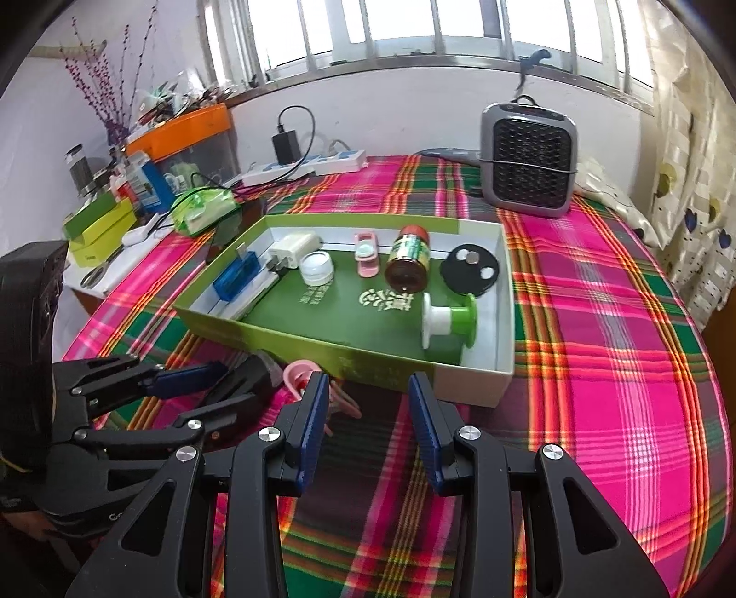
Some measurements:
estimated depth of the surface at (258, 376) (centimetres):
15.5
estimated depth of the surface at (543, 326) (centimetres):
17.3
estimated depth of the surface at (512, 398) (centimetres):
14.1
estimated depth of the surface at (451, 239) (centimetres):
23.3
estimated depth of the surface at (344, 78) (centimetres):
44.3
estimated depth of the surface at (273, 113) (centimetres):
53.2
